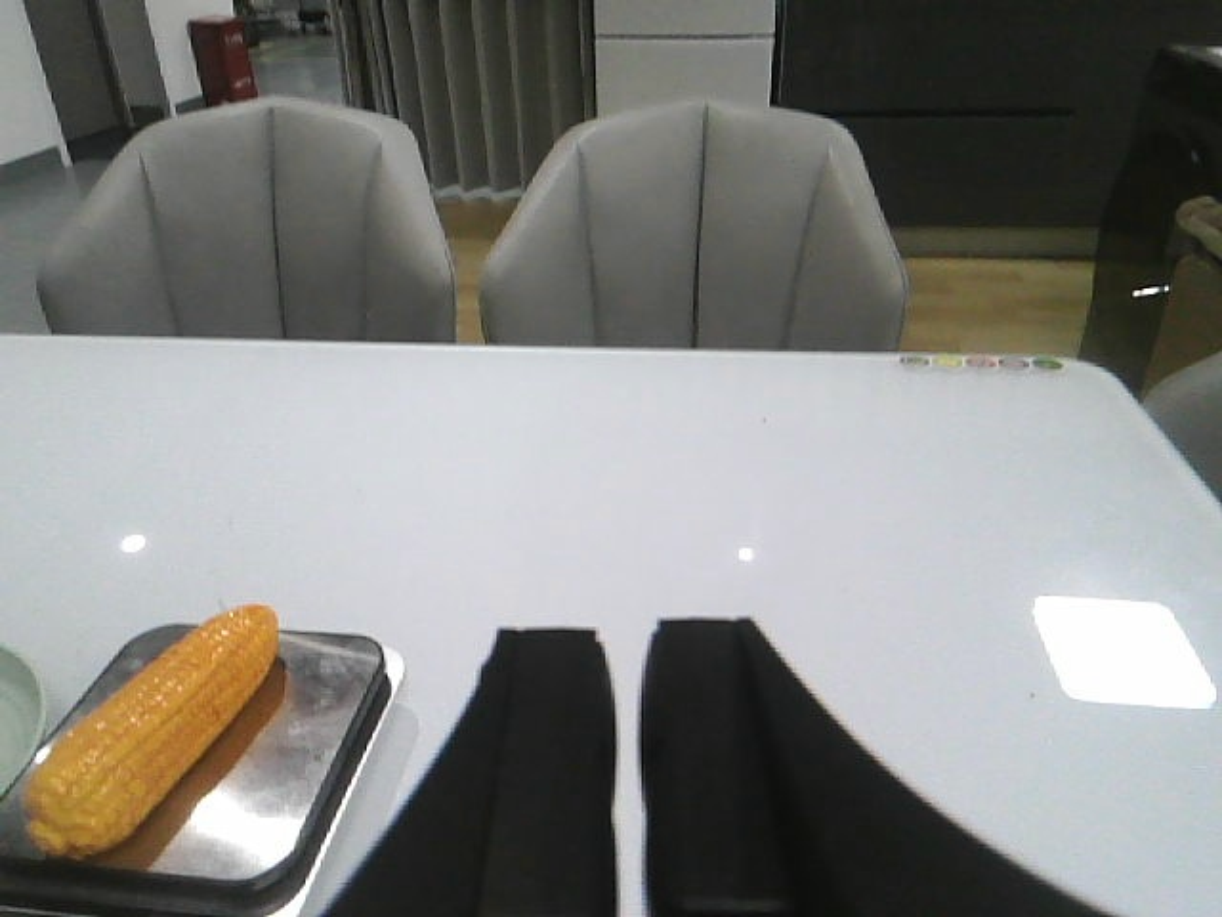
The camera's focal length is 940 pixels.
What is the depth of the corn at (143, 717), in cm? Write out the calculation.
Real size: about 4.3 cm
Endpoints: (116, 693), (193, 762)
Apparent size = sqrt((193 - 116)^2 + (762 - 693)^2) = 103 px
Depth = focal length * real size / apparent size = 940 * 4.3 / 103 = 39.2 cm
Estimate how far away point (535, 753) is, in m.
0.088
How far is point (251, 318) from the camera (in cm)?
120.4
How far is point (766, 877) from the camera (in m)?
0.077
